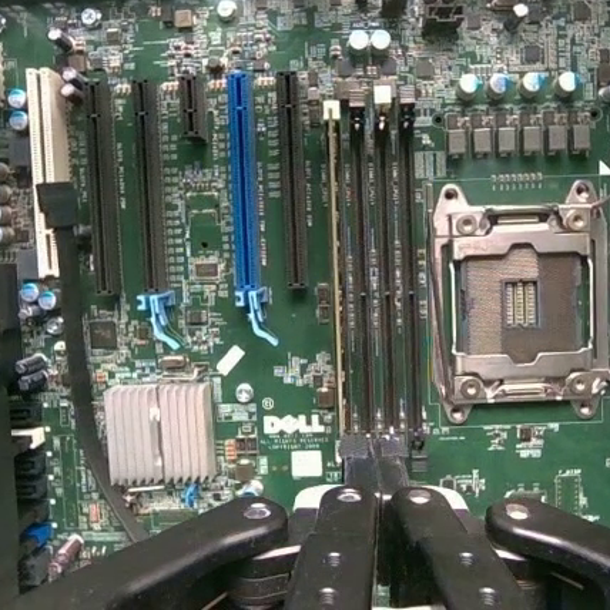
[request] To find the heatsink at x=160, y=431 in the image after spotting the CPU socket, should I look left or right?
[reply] Left.
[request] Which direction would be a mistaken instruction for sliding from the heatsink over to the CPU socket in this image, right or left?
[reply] Left.
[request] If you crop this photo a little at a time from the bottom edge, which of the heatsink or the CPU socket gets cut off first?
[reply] The heatsink.
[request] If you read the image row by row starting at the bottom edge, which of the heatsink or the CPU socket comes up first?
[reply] The heatsink.
